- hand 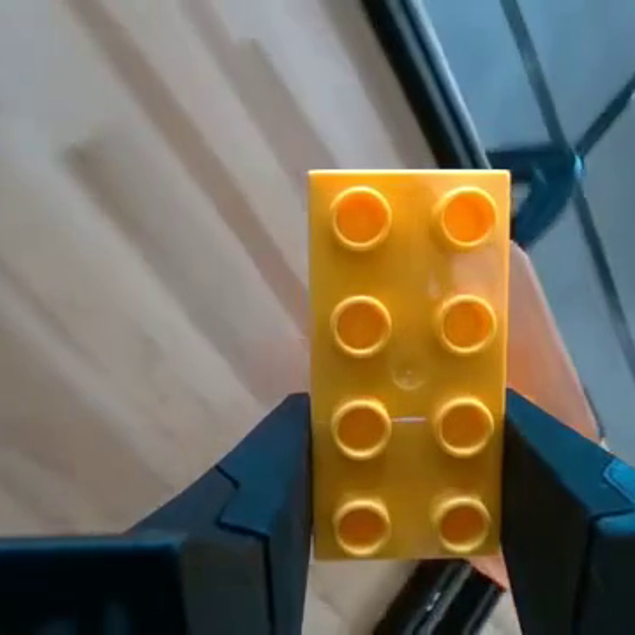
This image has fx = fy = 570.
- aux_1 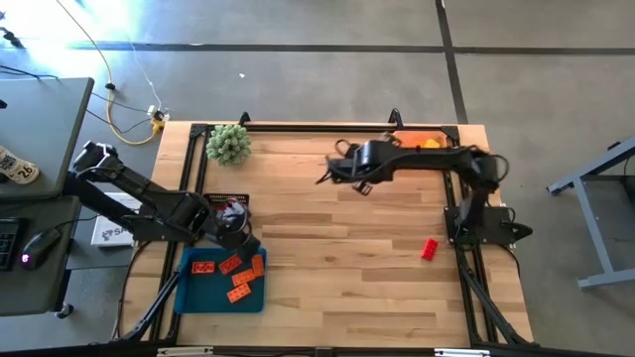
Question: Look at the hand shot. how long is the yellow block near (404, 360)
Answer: I'd say 6.1cm.

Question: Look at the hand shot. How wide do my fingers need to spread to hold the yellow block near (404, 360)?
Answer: Looks like 3.1cm.

